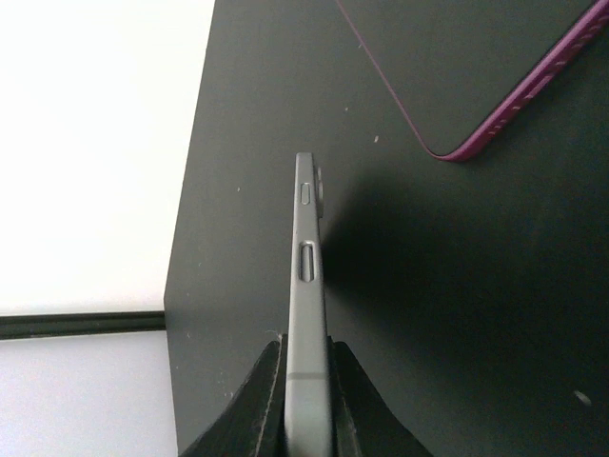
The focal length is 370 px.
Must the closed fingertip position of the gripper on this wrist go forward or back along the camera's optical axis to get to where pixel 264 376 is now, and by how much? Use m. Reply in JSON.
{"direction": "back", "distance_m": 0.024}

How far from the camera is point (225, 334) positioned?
1.122 feet

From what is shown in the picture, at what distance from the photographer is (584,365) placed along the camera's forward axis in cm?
8.6

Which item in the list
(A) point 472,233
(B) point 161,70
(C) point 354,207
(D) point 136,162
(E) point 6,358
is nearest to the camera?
(A) point 472,233

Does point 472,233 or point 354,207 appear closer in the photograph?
point 472,233

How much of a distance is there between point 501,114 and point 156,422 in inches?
26.60

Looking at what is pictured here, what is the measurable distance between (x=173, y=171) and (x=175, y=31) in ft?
0.674

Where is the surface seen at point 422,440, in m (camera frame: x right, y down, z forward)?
(0.041, 0.072, 0.128)

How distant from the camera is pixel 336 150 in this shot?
191 mm

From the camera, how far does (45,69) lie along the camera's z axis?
45.9 centimetres

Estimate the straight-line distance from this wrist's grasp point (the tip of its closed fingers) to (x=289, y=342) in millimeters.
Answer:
23

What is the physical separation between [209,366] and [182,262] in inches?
8.90

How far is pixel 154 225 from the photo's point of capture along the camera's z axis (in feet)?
2.117

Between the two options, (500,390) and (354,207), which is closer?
(500,390)

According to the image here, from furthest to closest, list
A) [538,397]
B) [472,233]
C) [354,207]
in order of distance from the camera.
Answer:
[354,207], [472,233], [538,397]

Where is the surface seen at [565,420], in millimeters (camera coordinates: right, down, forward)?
(63, 46, 89)

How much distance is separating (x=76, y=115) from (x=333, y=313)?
0.496m

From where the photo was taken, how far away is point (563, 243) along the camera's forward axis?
0.302 feet

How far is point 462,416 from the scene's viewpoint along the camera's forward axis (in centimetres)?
11.4

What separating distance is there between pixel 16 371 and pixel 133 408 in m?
0.197

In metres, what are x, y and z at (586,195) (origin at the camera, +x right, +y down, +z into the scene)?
(0.067, -0.009, 0.088)

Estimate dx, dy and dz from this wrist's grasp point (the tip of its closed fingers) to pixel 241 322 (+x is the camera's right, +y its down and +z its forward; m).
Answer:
(-0.053, 0.041, 0.210)

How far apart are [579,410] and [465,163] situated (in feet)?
0.240

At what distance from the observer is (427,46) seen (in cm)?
13.2

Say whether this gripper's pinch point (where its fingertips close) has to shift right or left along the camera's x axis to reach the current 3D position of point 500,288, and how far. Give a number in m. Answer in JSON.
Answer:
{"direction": "right", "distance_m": 0.055}

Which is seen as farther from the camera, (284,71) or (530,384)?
(284,71)

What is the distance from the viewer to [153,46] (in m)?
0.487
